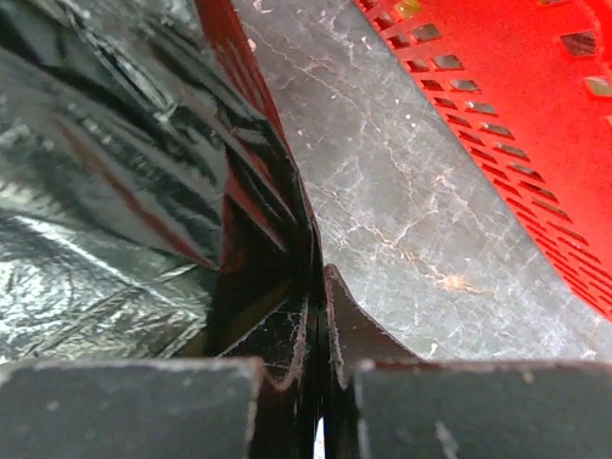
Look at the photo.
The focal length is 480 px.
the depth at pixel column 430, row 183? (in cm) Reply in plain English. About 34.9 centimeters from the camera.
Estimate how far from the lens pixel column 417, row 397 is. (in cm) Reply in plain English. 3.2 centimeters or so.
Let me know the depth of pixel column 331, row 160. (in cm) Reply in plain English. 33.2 centimeters, roughly.
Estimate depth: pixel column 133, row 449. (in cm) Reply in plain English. That's 3.1 centimeters.
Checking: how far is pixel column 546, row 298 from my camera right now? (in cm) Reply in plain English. The camera is 39.2 centimeters from pixel column 546, row 298.
